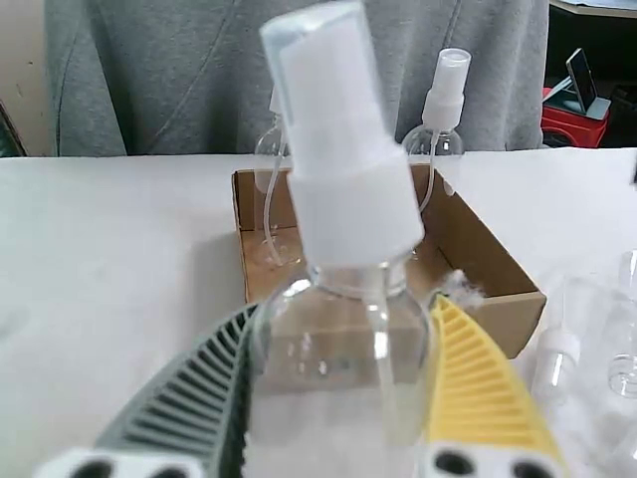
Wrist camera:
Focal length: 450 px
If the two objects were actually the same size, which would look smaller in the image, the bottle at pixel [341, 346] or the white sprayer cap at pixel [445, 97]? the white sprayer cap
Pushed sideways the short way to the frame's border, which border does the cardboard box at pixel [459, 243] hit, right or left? right
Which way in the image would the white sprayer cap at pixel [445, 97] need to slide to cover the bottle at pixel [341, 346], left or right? left
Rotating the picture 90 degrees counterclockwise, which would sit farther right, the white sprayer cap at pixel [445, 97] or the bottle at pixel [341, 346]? the bottle
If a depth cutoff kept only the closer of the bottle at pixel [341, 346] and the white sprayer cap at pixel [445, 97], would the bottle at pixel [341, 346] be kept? yes
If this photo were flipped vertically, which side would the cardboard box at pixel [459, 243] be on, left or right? right
